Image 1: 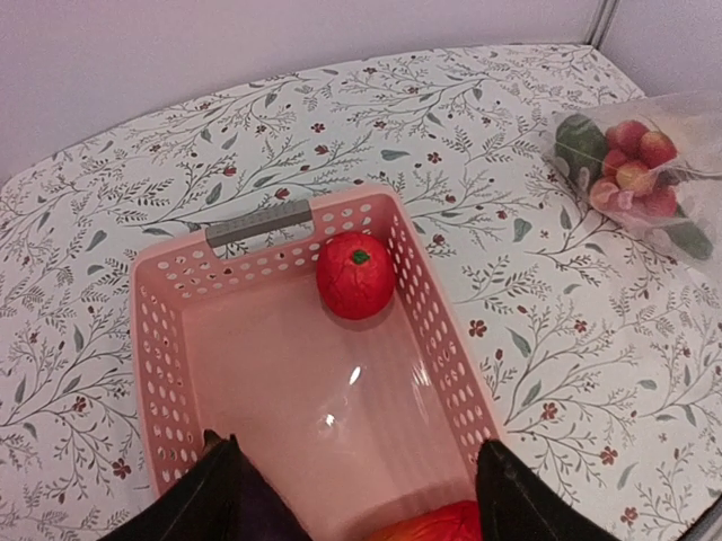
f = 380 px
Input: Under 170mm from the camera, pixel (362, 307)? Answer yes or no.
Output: no
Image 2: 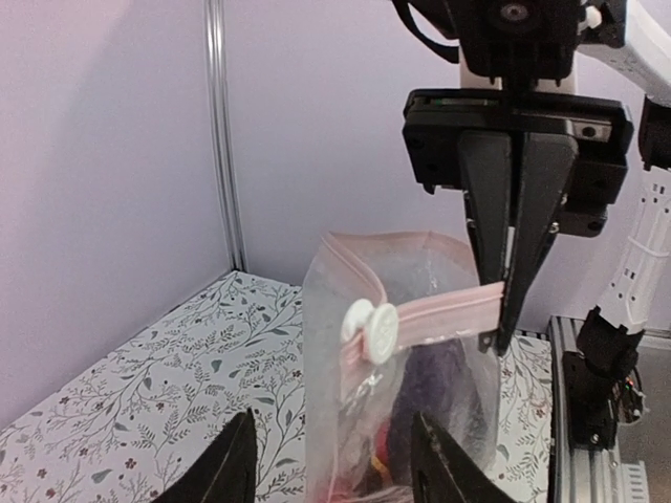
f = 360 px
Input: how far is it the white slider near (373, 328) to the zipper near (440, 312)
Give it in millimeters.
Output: 25
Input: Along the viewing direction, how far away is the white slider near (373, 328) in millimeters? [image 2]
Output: 88
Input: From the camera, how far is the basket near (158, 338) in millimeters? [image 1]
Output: 259
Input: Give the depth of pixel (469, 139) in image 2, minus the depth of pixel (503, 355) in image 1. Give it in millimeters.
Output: -181
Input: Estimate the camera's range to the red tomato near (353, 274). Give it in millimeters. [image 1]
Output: 269
